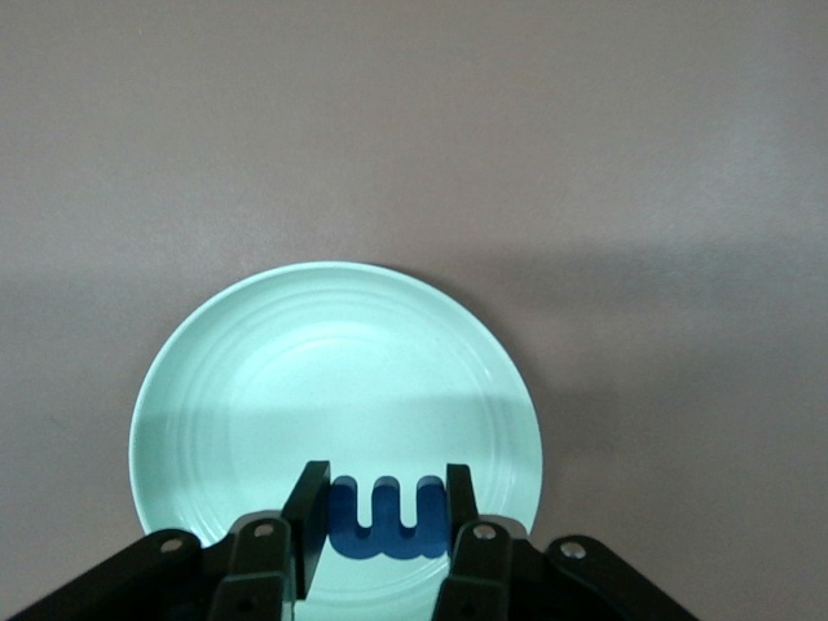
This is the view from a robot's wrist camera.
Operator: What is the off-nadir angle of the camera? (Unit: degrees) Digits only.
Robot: 5
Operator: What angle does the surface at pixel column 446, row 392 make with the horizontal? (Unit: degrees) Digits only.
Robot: 7
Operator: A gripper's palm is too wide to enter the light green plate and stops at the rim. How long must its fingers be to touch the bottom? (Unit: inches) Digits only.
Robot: 0.8
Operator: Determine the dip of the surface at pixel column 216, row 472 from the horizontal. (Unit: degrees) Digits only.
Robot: 14
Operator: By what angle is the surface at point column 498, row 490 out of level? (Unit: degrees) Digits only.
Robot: 38
